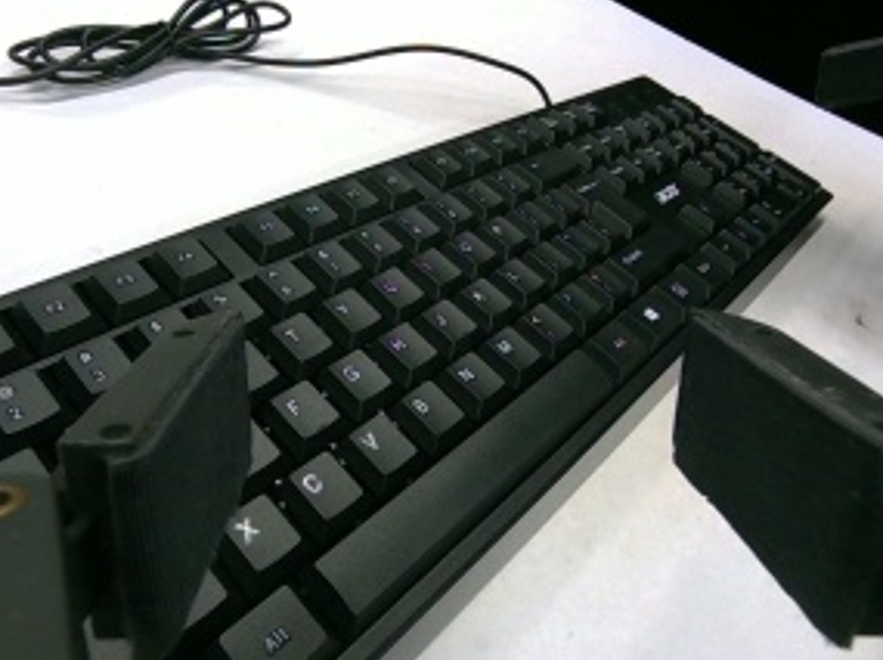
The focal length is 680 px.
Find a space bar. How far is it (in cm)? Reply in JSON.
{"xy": [401, 540], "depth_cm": 15.5}
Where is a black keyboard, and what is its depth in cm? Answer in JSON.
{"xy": [463, 289], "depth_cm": 21.8}
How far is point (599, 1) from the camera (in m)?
0.55
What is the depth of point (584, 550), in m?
0.18
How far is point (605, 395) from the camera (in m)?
0.21
